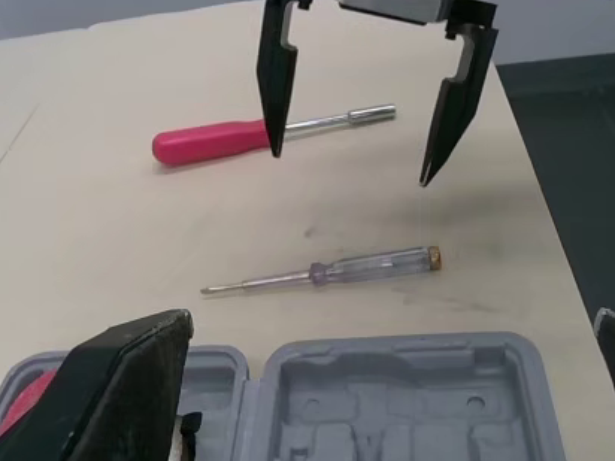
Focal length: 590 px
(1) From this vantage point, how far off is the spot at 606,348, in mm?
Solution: 96 mm
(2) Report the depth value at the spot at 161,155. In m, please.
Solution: 0.410 m
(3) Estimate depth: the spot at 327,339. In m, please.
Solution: 0.261 m
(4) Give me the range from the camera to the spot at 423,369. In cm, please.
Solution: 24.6 cm
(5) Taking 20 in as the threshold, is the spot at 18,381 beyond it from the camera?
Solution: nope
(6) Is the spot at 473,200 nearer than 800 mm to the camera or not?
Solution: yep
